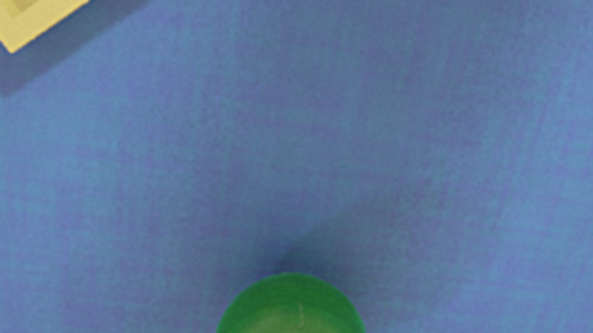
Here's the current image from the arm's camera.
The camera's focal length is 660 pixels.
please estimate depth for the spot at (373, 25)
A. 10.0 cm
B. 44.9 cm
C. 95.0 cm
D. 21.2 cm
D
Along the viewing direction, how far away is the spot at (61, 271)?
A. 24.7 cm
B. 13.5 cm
A
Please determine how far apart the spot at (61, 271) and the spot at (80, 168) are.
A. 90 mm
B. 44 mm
B
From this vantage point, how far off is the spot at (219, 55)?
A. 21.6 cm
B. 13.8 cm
A
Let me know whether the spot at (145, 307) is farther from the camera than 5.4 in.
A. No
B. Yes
B
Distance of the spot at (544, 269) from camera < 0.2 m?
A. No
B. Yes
A
